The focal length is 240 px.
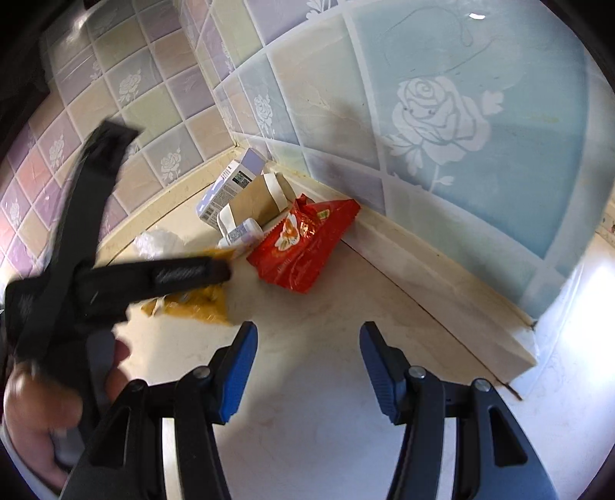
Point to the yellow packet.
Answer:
[196,304]

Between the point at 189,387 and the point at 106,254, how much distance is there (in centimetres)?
50.9

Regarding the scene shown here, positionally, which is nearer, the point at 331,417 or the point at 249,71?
the point at 331,417

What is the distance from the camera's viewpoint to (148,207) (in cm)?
38.2

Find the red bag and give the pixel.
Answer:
[303,242]

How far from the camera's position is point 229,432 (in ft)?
0.396

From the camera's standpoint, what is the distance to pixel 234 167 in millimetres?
259

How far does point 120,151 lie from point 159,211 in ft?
1.236

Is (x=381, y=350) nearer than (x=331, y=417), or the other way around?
(x=381, y=350)

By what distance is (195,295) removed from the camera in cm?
17.3

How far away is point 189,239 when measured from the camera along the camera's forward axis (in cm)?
30.1

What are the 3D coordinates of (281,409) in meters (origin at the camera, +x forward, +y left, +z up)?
(0.126, 0.017, -0.092)

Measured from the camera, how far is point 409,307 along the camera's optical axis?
0.148 metres

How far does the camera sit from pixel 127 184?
34.3cm

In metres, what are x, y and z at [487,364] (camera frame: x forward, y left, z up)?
(0.099, -0.106, -0.060)

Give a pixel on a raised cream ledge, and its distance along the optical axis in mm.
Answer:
(442, 284), 114 mm

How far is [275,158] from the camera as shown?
27.2 centimetres

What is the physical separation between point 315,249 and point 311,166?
8.8 centimetres

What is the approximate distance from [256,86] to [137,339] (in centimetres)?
29.8
